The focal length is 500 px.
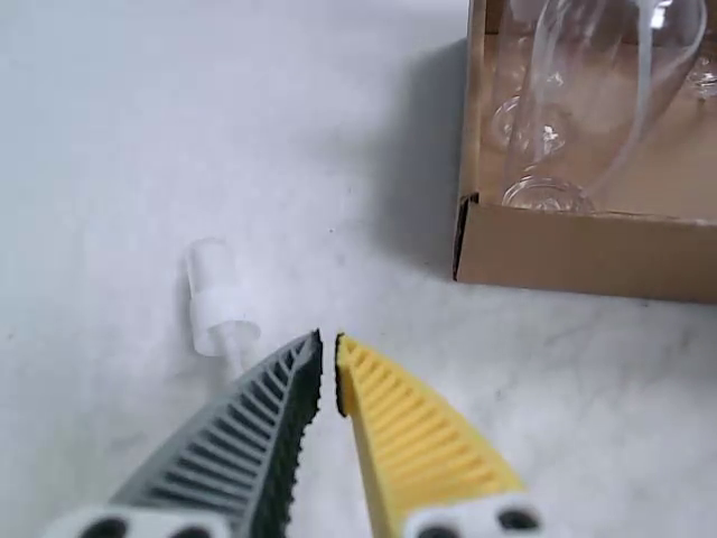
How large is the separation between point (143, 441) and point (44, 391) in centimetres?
4.4

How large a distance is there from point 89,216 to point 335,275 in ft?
0.368

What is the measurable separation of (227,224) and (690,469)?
18.0 cm

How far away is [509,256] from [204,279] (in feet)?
0.357

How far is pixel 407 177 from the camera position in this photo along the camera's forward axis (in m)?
0.212

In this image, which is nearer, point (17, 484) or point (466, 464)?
point (466, 464)

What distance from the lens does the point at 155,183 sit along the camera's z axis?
223 millimetres

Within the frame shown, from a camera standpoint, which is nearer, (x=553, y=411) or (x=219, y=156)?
(x=553, y=411)

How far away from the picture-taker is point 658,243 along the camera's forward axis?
14.8 cm

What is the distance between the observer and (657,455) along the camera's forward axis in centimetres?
15.0

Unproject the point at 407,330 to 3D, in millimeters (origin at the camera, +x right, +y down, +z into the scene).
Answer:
(17, 21, 177)

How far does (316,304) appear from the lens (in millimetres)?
185

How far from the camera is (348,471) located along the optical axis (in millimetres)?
155

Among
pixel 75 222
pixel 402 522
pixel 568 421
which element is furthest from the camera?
pixel 75 222

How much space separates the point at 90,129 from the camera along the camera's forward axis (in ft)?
0.803

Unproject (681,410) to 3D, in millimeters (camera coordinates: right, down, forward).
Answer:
(99, 43, 156)

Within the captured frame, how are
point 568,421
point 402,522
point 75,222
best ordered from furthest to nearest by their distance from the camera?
point 75,222 > point 568,421 > point 402,522

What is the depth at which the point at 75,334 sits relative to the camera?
188 millimetres

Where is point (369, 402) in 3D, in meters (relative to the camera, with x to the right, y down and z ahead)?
(0.002, 0.028, 0.106)

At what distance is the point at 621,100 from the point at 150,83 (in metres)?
0.224

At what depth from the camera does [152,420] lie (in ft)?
0.554
